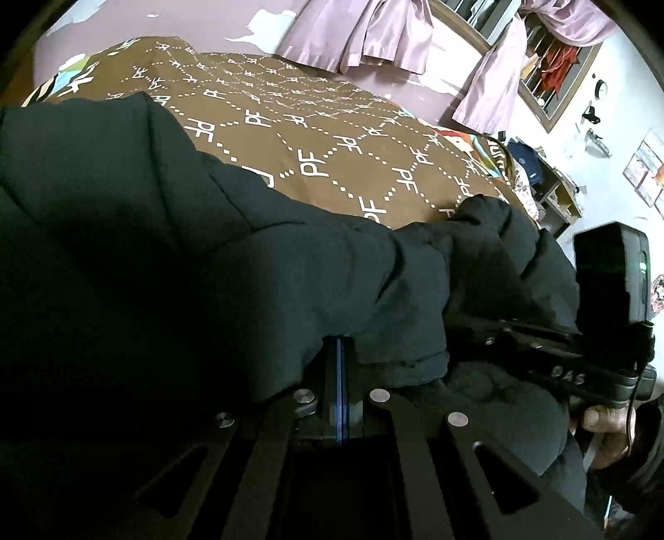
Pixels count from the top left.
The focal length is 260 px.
Given 12 cm, is the brown patterned cover at (316, 136) nearer the camera than that? Reply YES or NO.
NO
How far back from the lens is pixel (217, 82)?
29.2 cm
Find the distance between pixel (341, 308) and the camera.
10.6 cm
Quick one: depth of pixel (258, 117)?
19.7 cm
